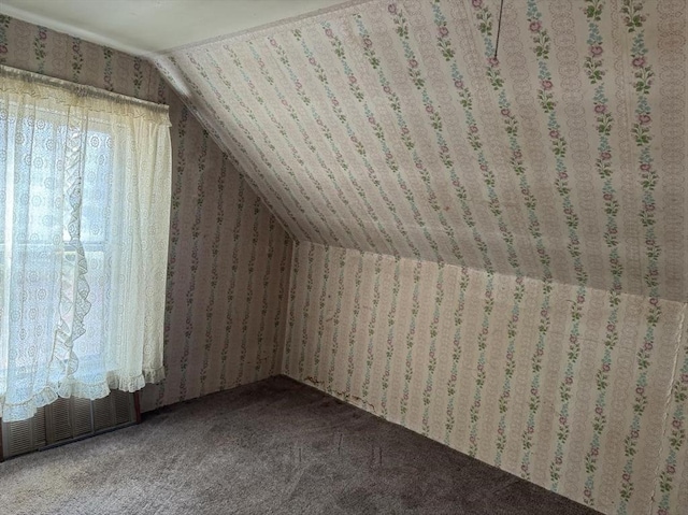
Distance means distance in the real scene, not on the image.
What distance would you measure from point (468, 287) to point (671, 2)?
5.88 feet

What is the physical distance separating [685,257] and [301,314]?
2506 mm

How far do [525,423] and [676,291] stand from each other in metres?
0.99

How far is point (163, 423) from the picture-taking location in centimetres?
294

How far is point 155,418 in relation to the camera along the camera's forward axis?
2.99m

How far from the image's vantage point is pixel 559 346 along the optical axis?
256 cm

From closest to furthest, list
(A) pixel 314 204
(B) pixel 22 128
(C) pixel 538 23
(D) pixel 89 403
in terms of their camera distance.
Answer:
(C) pixel 538 23 < (B) pixel 22 128 < (D) pixel 89 403 < (A) pixel 314 204

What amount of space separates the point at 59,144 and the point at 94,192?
0.27m

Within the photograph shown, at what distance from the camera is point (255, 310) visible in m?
3.67

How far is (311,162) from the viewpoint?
9.14 ft

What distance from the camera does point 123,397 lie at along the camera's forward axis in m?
2.86

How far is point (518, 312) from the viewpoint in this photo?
2.70 m

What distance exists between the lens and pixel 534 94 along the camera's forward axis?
172 cm

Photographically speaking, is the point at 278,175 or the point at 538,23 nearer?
the point at 538,23

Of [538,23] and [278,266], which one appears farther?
[278,266]

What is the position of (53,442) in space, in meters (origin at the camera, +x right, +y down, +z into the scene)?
(-1.47, 0.93, 2.57)

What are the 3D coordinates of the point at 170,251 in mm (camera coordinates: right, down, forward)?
(-1045, -39, 3064)

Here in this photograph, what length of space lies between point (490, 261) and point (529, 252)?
0.88 ft

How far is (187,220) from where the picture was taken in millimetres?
3119

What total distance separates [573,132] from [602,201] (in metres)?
0.36

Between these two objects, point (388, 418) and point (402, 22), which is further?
point (388, 418)

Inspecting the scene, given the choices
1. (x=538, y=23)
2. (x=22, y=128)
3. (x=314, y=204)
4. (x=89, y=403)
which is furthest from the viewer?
(x=314, y=204)

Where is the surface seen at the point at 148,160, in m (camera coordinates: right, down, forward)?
(-1.04, -0.52, 2.72)
